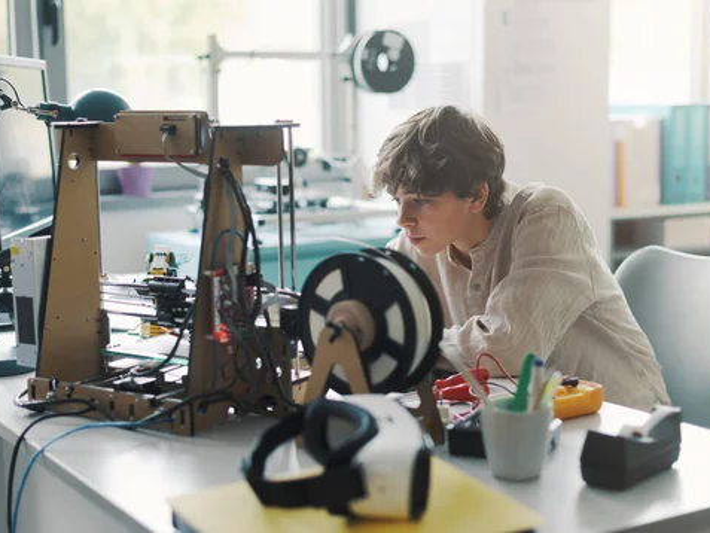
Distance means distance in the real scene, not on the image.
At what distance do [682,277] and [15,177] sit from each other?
4.30ft

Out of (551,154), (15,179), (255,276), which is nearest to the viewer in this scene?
(255,276)

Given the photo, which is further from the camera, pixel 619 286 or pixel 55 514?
pixel 619 286

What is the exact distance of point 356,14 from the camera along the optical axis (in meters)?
3.90

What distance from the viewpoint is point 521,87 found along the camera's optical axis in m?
3.41

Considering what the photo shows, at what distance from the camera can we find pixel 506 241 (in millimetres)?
1877

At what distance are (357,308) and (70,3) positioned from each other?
242cm

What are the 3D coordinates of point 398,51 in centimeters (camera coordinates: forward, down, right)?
(315, -66, 13)

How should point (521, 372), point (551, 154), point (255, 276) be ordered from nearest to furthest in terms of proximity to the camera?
point (521, 372) → point (255, 276) → point (551, 154)

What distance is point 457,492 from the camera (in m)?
1.07

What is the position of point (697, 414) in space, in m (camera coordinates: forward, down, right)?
(1.89, 0.27, 0.63)

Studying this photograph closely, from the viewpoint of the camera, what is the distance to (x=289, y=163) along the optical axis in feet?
5.11

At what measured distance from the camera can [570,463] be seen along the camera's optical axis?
4.01 ft

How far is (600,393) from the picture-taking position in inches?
57.2

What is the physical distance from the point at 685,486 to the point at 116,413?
78 centimetres

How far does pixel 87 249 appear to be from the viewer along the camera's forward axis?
161 centimetres

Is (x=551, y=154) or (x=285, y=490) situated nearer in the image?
(x=285, y=490)

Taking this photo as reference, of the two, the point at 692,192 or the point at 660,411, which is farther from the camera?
the point at 692,192

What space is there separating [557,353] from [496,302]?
0.19m

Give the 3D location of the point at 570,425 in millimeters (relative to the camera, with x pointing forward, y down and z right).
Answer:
(1387, 215, 292)

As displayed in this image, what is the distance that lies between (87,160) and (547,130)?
7.18 feet

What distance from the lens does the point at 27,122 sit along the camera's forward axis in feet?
6.79

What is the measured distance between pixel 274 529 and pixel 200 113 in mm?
679
